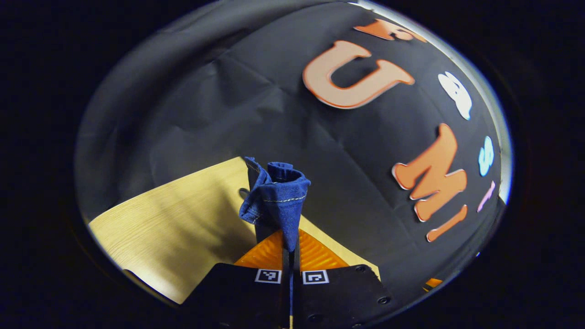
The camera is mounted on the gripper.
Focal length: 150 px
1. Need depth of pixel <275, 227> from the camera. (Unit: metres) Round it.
It's 0.13 m away.
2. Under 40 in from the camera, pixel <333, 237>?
yes
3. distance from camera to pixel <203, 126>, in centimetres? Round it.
It's about 50 cm away.
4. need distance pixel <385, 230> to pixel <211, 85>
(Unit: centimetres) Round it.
~100 cm
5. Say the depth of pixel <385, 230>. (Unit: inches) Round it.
Approximately 20 in.
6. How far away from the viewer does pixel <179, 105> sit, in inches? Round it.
15 in from the camera.
